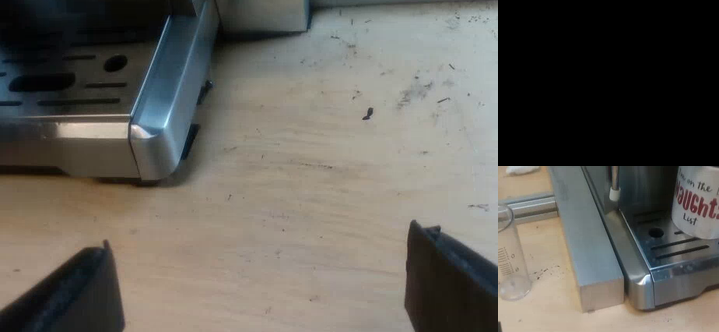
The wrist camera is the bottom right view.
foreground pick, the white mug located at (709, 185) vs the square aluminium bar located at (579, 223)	The white mug.
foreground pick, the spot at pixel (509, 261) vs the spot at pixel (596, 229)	The spot at pixel (509, 261).
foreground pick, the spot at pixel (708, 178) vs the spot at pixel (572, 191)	The spot at pixel (708, 178).
